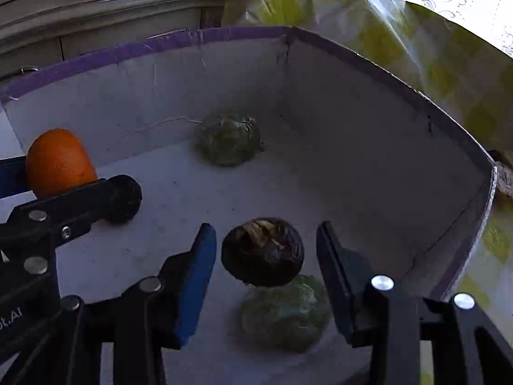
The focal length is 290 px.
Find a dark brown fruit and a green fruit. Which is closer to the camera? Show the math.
Dark brown fruit: pixel (263, 252), depth ~ 10.4 cm
Green fruit: pixel (285, 314), depth ~ 15.4 cm
Comparison: 10.4 < 15.4
Closer to the camera: dark brown fruit
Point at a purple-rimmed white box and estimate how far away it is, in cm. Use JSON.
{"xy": [157, 42], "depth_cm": 22.4}
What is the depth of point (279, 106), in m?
0.342
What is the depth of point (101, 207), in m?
0.102
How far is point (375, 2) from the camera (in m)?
0.348
